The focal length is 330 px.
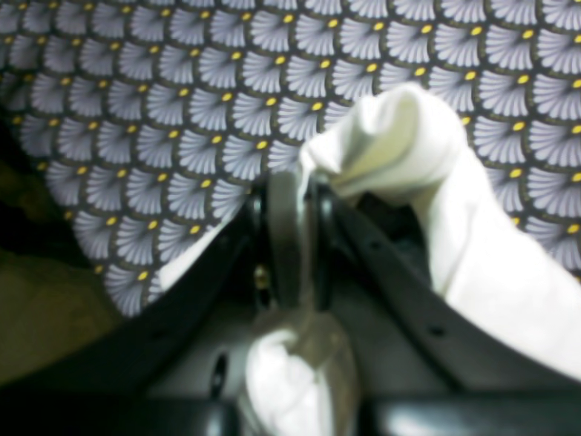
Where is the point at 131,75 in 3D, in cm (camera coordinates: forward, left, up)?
(20.9, 9.9, 8.9)

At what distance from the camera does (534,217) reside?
0.164 meters

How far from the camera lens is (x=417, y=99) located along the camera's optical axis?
120 mm

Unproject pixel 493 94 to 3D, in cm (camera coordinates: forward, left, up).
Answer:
(17.7, -11.1, 6.7)

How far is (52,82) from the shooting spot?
0.215m

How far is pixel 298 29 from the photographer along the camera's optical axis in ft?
0.651

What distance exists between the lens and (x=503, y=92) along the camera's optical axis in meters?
0.177

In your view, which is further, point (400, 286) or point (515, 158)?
point (515, 158)

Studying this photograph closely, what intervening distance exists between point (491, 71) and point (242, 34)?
146 mm

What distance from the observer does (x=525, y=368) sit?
50 millimetres

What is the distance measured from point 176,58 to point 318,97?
9.2 centimetres

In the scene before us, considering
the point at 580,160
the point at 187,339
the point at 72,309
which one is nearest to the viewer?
the point at 187,339

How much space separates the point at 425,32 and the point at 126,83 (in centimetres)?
18.3

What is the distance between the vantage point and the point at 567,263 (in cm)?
15.8

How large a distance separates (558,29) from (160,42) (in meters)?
0.234

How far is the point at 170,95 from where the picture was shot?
8.03 inches

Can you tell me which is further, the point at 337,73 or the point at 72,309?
the point at 72,309

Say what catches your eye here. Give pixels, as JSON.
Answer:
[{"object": "T-shirt", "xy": [398, 139]}]
